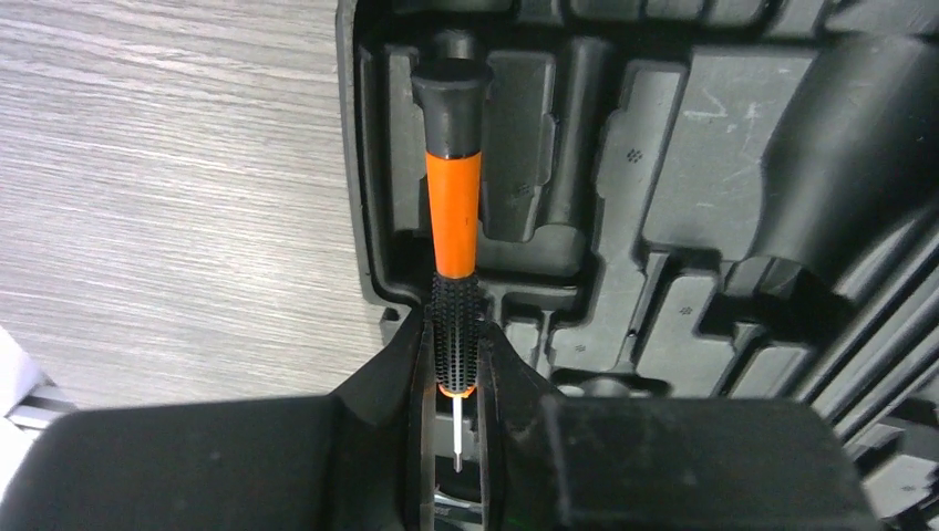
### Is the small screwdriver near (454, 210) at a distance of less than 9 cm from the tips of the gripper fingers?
Yes.

